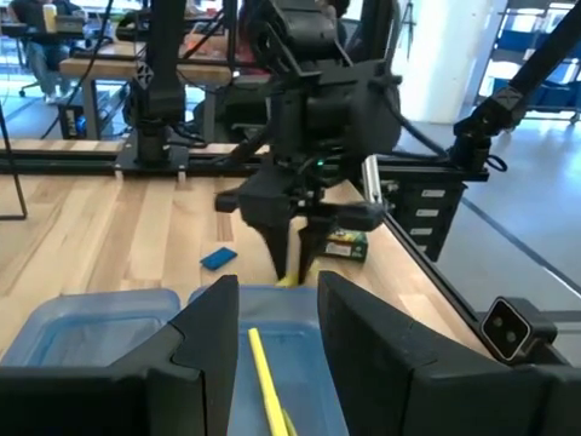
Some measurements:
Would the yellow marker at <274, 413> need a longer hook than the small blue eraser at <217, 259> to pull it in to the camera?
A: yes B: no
B
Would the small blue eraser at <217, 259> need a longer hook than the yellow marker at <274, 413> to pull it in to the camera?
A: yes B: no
A
